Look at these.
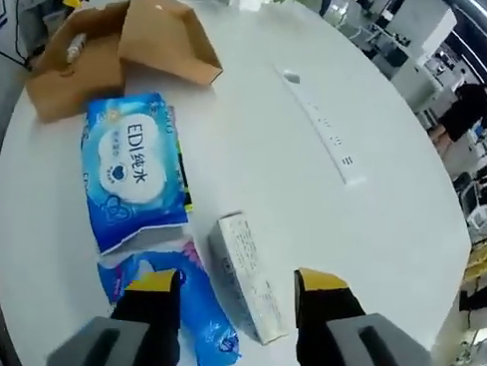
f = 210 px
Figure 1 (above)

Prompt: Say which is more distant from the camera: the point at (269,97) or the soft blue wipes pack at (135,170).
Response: The point at (269,97).

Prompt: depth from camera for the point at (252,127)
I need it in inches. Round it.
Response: About 12 inches.

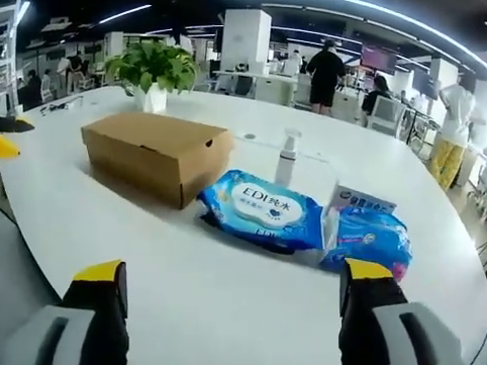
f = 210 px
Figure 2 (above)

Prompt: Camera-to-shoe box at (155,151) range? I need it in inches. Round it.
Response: About 11 inches.

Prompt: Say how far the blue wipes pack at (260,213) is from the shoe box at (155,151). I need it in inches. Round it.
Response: About 7 inches.

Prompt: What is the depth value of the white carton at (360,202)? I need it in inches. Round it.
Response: About 12 inches.

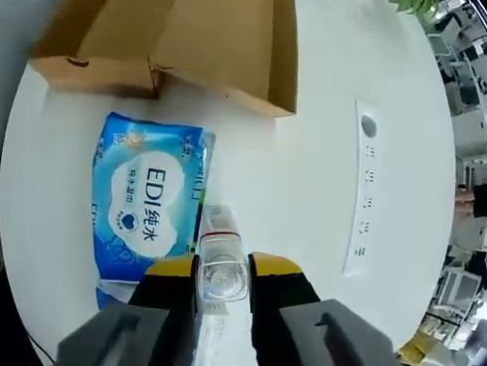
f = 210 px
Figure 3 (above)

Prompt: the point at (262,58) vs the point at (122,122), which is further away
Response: The point at (262,58).

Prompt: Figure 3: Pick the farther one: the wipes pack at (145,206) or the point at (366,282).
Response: The point at (366,282).

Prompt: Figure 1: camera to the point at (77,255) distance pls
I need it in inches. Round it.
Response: About 7 inches.

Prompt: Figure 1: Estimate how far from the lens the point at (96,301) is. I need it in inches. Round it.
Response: About 6 inches.

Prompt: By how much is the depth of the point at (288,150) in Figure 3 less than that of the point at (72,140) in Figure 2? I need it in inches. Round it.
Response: 10 inches.

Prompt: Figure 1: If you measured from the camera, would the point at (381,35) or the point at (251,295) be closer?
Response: The point at (251,295).

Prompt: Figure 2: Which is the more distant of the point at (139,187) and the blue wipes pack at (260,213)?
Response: The point at (139,187).

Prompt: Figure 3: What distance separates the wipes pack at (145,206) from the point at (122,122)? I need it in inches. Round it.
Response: About 3 inches.

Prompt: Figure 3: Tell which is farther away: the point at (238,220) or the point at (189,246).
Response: The point at (238,220).

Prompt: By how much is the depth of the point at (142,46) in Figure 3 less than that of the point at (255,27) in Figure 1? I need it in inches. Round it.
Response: 11 inches.

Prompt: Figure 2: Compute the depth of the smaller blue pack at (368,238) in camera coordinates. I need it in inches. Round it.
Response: About 9 inches.

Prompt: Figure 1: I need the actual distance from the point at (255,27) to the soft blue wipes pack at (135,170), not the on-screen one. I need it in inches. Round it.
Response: About 22 inches.

